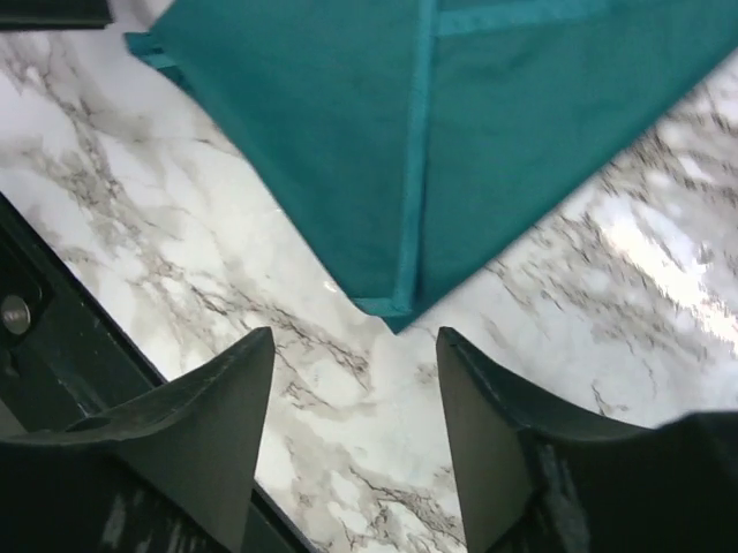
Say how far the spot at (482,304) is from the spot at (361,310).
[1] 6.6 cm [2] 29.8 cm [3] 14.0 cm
[1]
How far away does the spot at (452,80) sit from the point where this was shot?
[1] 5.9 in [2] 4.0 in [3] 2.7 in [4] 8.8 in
[4]
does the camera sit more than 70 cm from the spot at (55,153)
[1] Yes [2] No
[2]
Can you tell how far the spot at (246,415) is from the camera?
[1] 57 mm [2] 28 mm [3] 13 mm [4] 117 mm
[4]
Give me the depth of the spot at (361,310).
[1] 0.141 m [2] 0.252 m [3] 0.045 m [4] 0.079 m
[2]
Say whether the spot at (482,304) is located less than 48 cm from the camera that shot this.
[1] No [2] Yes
[2]
